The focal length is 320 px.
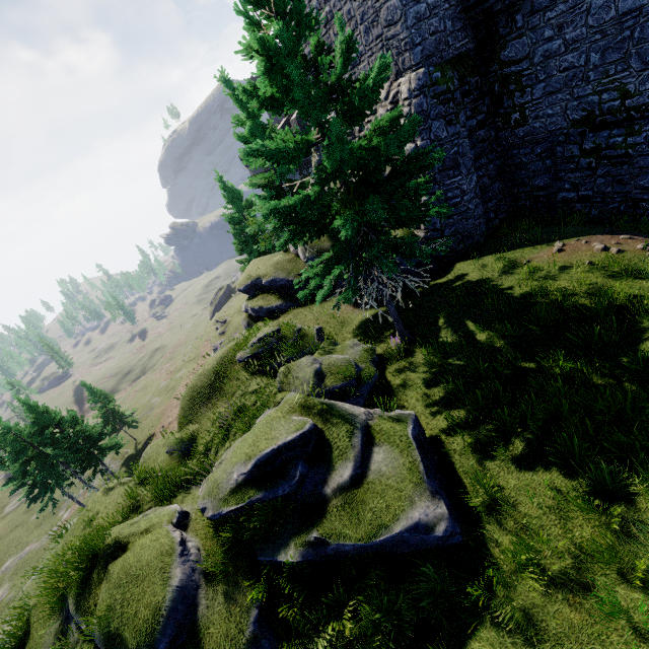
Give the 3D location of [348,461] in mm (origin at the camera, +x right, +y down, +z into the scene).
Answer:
(575, 3315, 7828)

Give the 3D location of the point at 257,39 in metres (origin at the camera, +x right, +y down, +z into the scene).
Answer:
(-1.46, -6.20, 7.05)

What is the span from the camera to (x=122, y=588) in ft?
23.8

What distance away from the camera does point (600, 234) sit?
11578mm

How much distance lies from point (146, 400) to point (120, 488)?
51.9 metres

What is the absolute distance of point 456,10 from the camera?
13.8m

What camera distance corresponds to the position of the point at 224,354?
17750 millimetres

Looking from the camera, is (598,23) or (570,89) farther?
(570,89)

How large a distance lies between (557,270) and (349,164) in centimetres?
827

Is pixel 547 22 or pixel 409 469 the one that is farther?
pixel 547 22

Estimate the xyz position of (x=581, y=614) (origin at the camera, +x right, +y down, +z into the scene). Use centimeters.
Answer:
(411, 462, 518)

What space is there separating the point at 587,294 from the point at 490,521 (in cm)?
728

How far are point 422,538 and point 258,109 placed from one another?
35.7 feet

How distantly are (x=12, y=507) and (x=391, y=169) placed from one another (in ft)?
259

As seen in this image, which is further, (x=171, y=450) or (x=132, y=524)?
(x=171, y=450)

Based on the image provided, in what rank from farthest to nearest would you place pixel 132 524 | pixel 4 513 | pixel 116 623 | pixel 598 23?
1. pixel 4 513
2. pixel 598 23
3. pixel 132 524
4. pixel 116 623

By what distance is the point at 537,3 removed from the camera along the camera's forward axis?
40.5 ft

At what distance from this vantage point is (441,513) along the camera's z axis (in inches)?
263

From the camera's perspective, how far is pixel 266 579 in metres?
7.39

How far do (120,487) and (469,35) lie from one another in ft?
78.1

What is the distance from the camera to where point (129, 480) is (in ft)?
42.2

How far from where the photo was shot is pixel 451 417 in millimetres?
8656

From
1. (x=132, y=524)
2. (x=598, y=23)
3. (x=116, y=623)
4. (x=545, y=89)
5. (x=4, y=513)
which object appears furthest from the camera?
(x=4, y=513)
